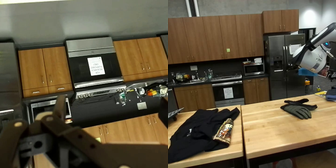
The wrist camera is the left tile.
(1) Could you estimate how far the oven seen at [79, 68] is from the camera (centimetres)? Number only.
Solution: 260.7
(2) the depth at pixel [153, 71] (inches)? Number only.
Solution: 116.6
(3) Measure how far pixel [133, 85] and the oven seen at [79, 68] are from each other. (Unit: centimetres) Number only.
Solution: 96.8
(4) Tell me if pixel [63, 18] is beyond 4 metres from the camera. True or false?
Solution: False.
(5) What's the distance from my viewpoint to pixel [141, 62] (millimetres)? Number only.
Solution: 2954
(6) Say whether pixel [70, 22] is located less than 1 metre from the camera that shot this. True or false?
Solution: False.
